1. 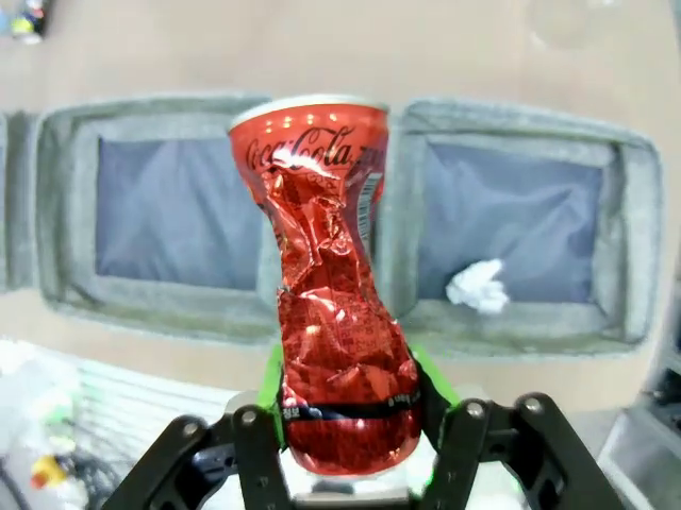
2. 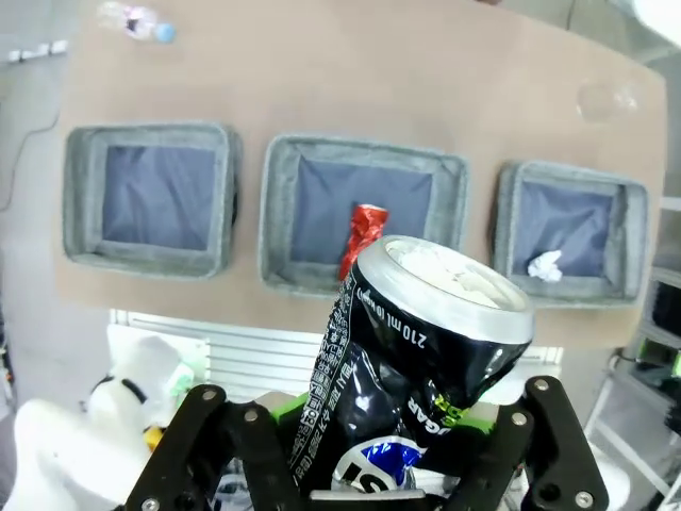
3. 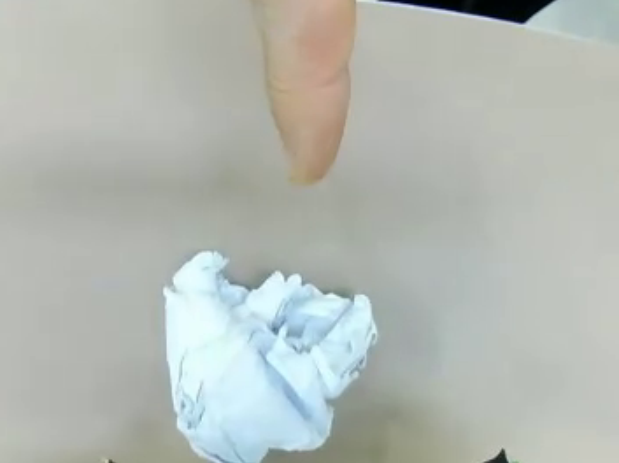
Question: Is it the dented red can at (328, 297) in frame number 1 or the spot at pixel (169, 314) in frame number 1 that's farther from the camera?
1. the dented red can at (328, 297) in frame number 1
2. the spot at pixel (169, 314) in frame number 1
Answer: 2.

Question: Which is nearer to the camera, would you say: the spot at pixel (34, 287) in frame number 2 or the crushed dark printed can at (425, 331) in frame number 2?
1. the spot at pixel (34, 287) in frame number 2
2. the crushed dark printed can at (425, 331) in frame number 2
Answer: 2.

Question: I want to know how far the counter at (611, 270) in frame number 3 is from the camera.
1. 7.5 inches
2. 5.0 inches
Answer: 1.

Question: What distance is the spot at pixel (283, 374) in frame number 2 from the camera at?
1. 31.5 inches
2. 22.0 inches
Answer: 1.

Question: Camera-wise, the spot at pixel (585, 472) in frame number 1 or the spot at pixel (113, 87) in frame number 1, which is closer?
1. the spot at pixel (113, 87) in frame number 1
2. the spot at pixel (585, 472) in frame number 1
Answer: 2.

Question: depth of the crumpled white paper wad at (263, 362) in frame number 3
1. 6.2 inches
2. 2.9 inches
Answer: 1.

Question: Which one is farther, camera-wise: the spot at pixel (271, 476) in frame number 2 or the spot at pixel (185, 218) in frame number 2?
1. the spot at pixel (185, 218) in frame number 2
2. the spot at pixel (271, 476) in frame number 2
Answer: 1.

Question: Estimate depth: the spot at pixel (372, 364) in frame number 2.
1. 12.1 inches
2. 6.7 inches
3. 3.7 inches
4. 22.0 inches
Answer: 3.

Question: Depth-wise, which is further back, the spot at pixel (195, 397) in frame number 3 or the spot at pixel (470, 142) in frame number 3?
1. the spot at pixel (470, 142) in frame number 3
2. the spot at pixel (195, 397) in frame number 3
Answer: 1.

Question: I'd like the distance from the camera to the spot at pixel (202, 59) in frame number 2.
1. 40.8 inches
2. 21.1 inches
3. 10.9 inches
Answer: 2.

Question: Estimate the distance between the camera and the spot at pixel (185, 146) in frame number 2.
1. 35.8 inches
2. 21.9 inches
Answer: 2.

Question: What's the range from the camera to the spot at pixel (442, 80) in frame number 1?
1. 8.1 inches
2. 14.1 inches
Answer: 2.

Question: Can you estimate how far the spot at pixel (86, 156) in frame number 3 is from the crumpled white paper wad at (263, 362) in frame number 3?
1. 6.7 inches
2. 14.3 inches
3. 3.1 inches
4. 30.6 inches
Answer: 3.

